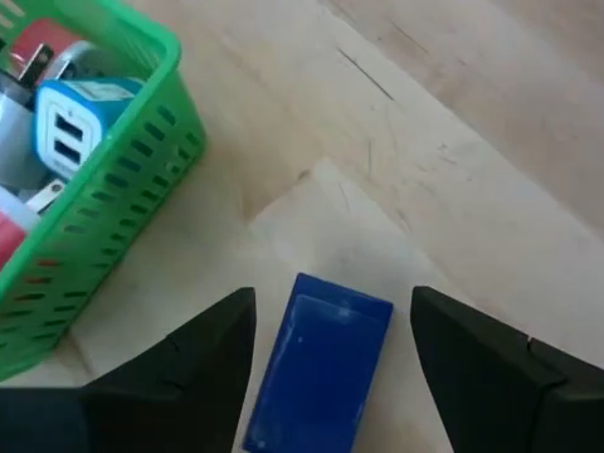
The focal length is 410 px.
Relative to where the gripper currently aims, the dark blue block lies 0.003 m left and 0.031 m down.
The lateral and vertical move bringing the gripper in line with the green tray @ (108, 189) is 0.074 m left and 0.022 m up.
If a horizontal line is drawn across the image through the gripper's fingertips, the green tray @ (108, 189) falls above it.
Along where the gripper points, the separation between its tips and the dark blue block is 0.012 m.
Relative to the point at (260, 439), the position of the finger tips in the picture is higher.
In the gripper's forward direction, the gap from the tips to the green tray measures 0.035 m.
